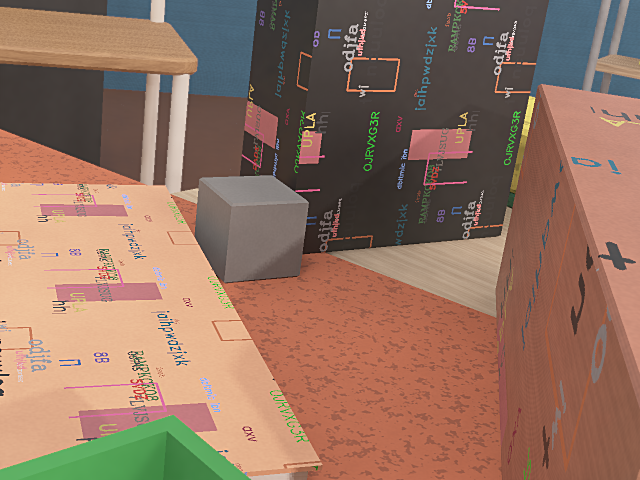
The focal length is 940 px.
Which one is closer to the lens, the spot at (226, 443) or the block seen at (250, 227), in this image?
spot at (226, 443)
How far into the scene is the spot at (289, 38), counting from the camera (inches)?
11.2
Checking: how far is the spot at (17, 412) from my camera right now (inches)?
6.7
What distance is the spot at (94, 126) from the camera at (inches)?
93.7
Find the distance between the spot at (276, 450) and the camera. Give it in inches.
6.7
